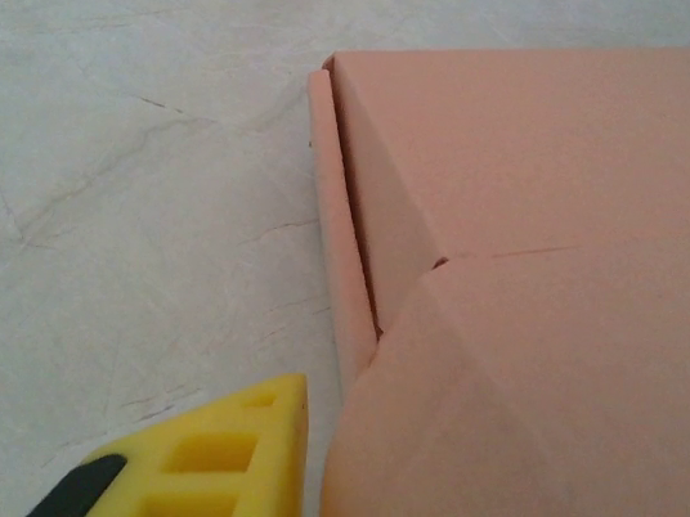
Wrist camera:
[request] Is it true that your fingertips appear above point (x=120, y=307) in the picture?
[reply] No.
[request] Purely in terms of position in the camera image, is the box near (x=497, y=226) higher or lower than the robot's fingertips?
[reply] Higher.
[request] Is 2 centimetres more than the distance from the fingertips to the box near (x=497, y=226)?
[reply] No.
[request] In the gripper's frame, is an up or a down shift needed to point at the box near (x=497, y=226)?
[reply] Up.
